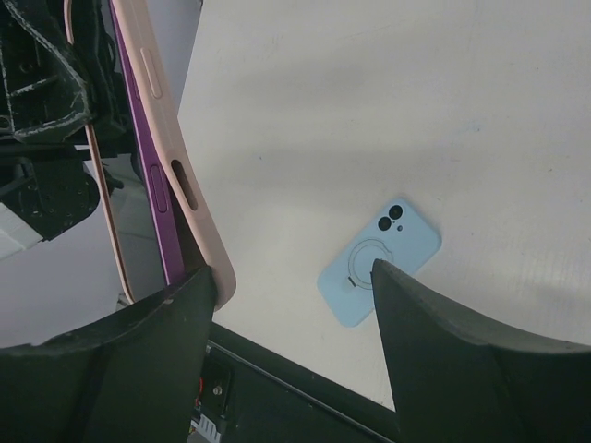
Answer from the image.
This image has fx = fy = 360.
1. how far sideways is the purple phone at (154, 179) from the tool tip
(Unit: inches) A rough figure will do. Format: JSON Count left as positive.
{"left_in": 2}
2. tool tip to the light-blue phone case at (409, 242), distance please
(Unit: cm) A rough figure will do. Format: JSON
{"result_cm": 26}
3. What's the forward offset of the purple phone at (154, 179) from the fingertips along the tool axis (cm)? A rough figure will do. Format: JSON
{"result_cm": 2}
